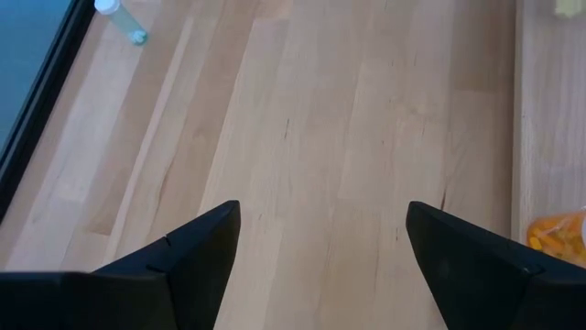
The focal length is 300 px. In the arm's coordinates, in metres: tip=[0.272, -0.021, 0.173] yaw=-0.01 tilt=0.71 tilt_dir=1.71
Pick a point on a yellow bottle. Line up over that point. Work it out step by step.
Yellow bottle: pixel (556, 233)
Where the gripper would land: (331, 254)
Offset right in the image ≈ 0.163 m
Offset up in the image ≈ 0.009 m
Image right, in the arm's axes = (cos(yaw), sin(yaw)) = (cos(-0.01), sin(-0.01)) = (1.000, -0.010)
Image up, in the arm's axes = (-sin(yaw), cos(yaw)) = (0.010, 1.000)
Move = offset right * image right + offset up * image up = 0.163 * (1.000, -0.010) + 0.009 * (0.010, 1.000) = (0.163, 0.007) m
Goal = tip + move = (0.272, -0.021) + (0.163, 0.007) = (0.435, -0.014) m
Length of the move = sqrt(0.163^2 + 0.007^2) = 0.163 m
Lined up before the move (within 0.02 m)? 0.163 >= 0.02, so no
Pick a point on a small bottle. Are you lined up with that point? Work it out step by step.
Small bottle: pixel (139, 36)
Where the gripper would land: (331, 254)
Offset right in the image ≈ -0.237 m
Offset up in the image ≈ 0.272 m
Image right, in the arm's axes = (cos(yaw), sin(yaw)) = (cos(-0.01), sin(-0.01)) = (1.000, -0.010)
Image up, in the arm's axes = (-sin(yaw), cos(yaw)) = (0.010, 1.000)
Move = offset right * image right + offset up * image up = -0.237 * (1.000, -0.010) + 0.272 * (0.010, 1.000) = (-0.234, 0.274) m
Goal = tip + move = (0.272, -0.021) + (-0.234, 0.274) = (0.038, 0.253) m
Length of the move = sqrt((-0.234)^2 + 0.274^2) = 0.360 m
Lined up (within 0.02 m)? 0.360 >= 0.02, so no
